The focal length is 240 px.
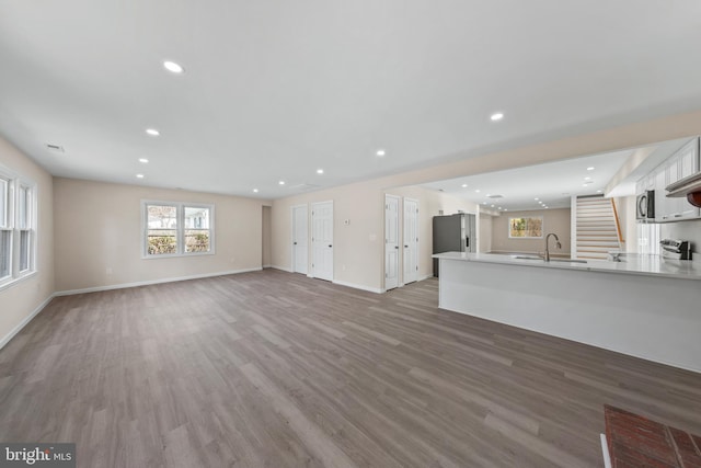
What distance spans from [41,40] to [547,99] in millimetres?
3706

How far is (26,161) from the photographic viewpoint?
3568 millimetres

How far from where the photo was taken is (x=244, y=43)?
149 centimetres

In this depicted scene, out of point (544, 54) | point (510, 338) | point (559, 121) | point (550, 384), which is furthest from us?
point (510, 338)

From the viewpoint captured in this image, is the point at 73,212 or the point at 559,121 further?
the point at 73,212

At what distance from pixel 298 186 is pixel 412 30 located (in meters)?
4.97

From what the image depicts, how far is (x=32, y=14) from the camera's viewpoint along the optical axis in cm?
128

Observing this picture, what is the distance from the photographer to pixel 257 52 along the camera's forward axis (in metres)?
1.57

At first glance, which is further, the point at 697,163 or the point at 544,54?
the point at 697,163

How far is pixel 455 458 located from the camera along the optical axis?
1.43 m

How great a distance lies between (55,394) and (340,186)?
208 inches

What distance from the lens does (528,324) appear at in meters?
3.29

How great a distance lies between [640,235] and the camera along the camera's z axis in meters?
4.95

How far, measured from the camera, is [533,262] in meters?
3.22

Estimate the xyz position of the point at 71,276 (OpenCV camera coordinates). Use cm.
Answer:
(-599, 92, 507)

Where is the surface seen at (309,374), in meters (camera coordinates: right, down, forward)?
(-0.39, 1.35, 2.26)

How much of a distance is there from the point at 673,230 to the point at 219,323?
264 inches

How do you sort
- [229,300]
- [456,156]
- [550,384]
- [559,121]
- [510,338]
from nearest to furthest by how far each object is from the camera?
[550,384], [559,121], [510,338], [456,156], [229,300]

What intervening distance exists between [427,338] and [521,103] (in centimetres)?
274

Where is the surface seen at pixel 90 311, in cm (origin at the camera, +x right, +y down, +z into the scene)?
(-442, 132, 401)

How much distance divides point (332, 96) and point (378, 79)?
17.7 inches

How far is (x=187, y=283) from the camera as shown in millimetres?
6164
